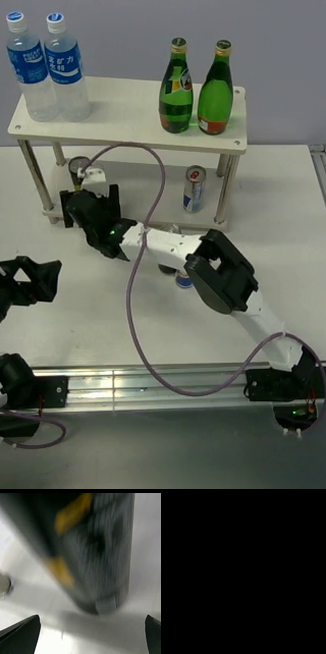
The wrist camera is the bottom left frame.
* **the dark can at column 90, row 547 fingertip range:** 8.1cm
